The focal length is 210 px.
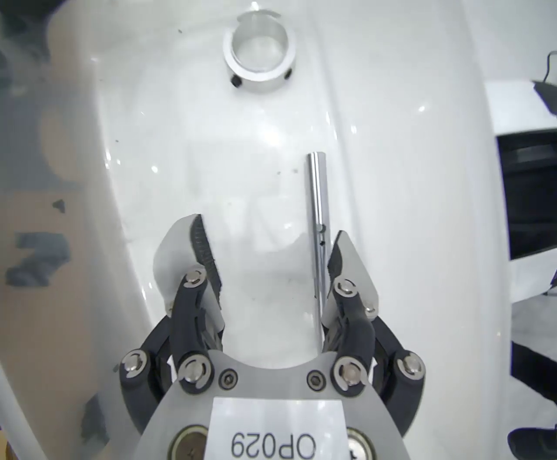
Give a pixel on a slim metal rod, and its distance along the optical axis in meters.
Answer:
(317, 204), 0.150 meters

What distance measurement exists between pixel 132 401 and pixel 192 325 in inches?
1.10

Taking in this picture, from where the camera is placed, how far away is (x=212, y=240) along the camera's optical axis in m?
0.157

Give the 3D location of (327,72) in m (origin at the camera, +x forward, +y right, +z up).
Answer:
(0.145, 0.042, 0.115)

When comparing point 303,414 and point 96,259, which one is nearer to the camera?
point 303,414

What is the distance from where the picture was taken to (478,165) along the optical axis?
5.83 inches

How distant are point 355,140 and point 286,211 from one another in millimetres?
72

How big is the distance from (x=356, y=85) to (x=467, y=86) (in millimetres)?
87

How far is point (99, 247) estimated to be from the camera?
0.402 ft

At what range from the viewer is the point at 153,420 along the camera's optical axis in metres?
0.052

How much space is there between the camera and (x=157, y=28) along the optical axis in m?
0.143

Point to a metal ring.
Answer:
(260, 47)

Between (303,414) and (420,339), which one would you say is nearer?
(303,414)

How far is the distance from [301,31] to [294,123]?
0.066 meters

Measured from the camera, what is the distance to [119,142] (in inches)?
5.88

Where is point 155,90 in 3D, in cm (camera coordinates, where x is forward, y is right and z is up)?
(14.7, -8.4, 10.5)

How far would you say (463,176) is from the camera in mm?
149

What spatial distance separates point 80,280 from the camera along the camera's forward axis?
0.106 meters
